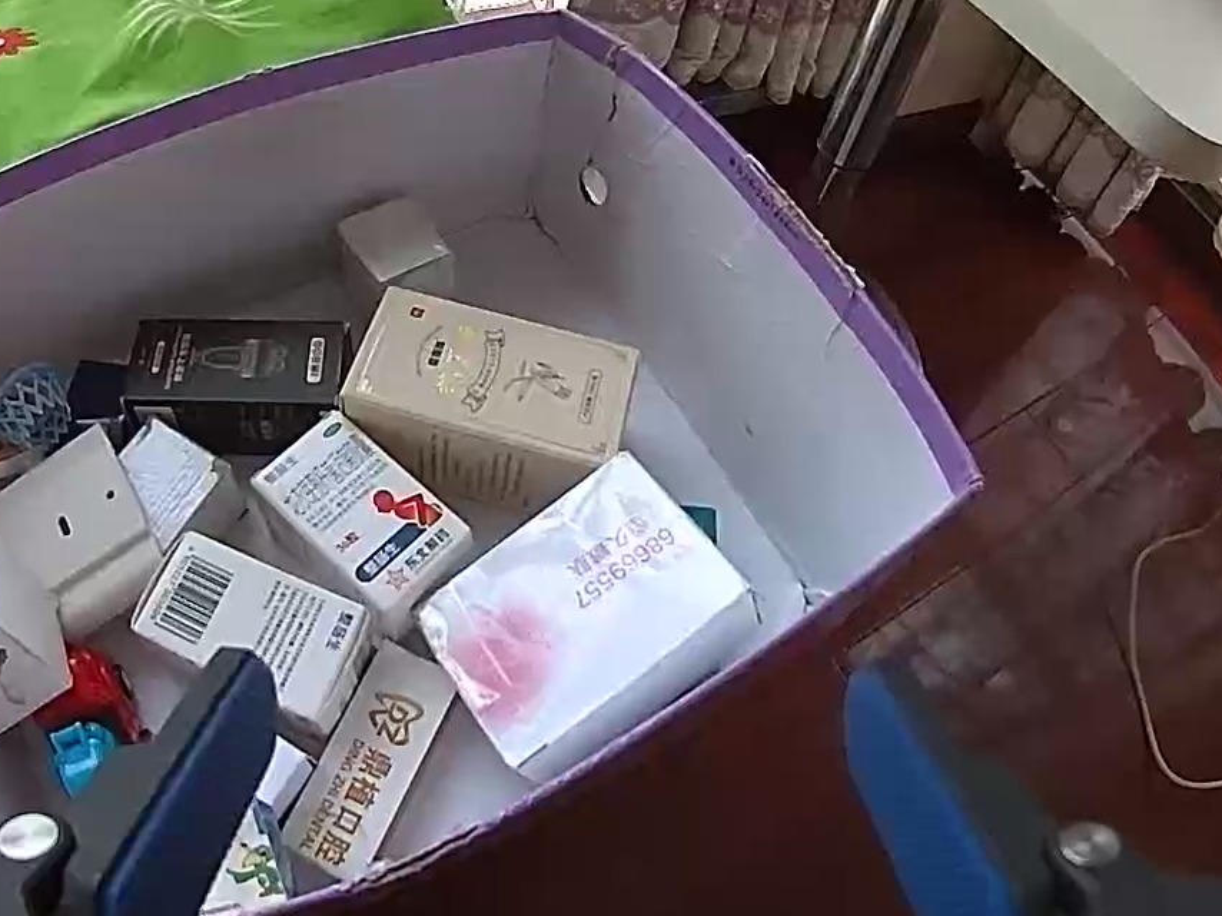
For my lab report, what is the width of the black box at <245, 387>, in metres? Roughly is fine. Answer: 0.05
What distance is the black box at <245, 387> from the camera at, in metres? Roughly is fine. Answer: 0.30
